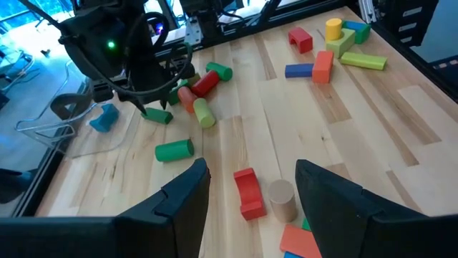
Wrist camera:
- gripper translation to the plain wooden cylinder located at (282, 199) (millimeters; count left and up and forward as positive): -46, -102, 117
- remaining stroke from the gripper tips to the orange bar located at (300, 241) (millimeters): 109
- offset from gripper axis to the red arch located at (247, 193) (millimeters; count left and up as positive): -13, -137
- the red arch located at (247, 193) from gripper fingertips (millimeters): 226
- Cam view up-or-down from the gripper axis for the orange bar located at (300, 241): down
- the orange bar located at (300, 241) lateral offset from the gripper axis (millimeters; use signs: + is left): -69
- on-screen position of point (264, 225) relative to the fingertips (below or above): below
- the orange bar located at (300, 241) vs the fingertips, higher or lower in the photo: lower
